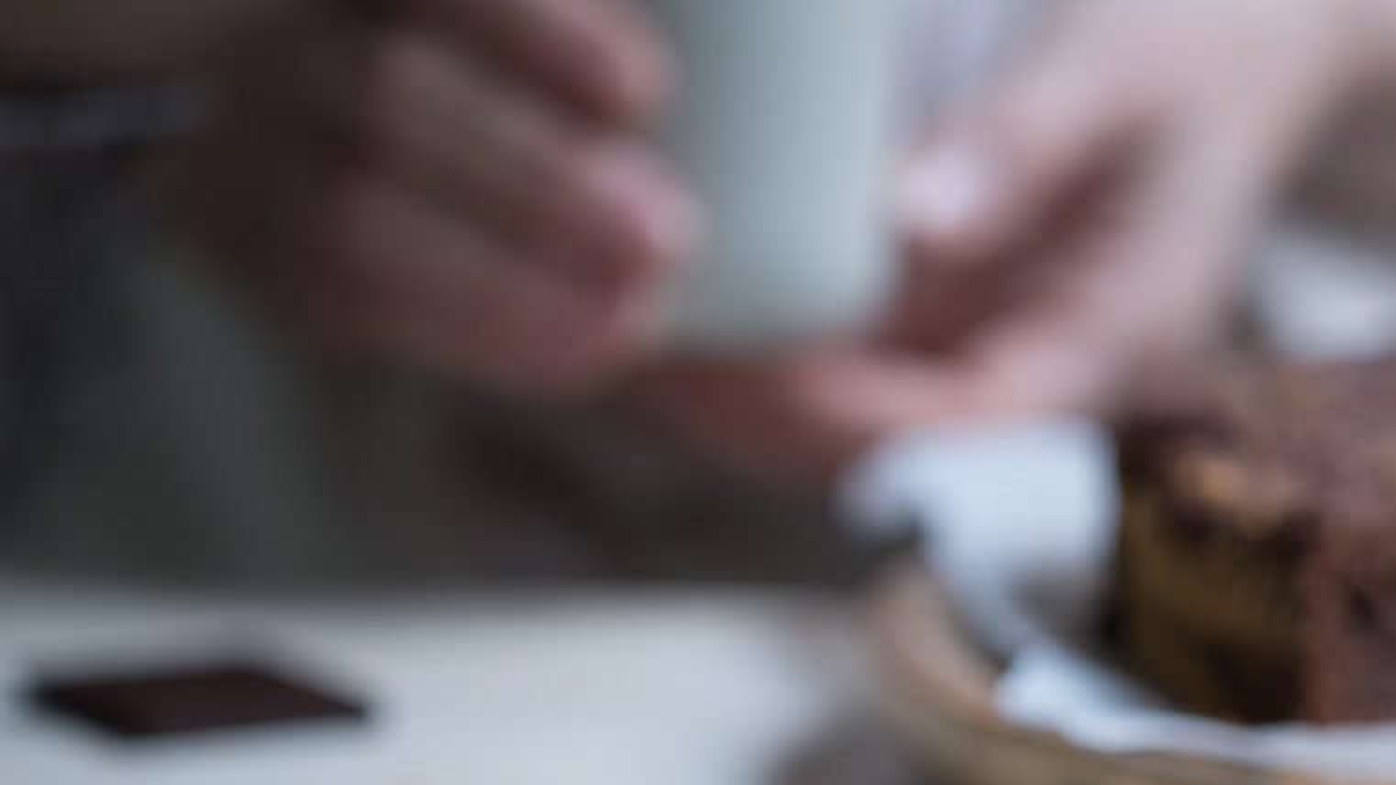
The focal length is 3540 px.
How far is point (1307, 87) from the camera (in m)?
0.853
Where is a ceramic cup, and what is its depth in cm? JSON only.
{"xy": [771, 109], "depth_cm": 66.9}
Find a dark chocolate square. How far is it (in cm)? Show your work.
Position in the image: (191, 699)
Edge pixels: (30, 699), (367, 708)
Size in pixels = sqrt((367 - 30)^2 + (708 - 699)^2) = 337 px
Real size: about 6.2 cm
Depth = focal length * real size / size in pixels = 3540 * 6.2 / 337 = 65.1 cm
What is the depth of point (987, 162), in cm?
80.1
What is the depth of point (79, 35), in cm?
83.0
